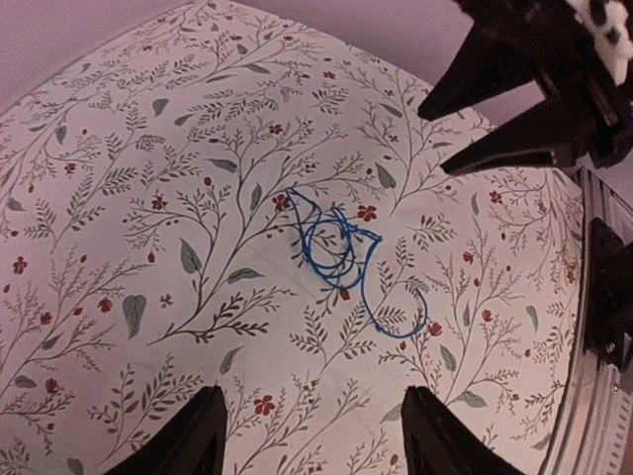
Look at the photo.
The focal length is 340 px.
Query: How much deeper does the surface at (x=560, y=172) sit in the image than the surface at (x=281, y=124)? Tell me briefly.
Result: Depth difference is 2.3 inches.
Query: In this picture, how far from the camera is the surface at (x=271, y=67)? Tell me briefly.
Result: I'd say 15.2 inches.
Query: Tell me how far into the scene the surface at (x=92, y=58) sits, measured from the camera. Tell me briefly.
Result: It's roughly 14.1 inches from the lens.
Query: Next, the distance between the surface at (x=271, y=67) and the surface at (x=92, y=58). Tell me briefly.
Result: Roughly 10.3 inches in a straight line.
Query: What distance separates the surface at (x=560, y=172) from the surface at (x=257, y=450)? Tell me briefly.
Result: 19.7 inches
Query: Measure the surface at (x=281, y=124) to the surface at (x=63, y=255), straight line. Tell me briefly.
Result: Somewhere around 9.6 inches.
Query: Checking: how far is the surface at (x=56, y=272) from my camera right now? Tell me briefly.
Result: The camera is 8.6 inches from the surface at (x=56, y=272).
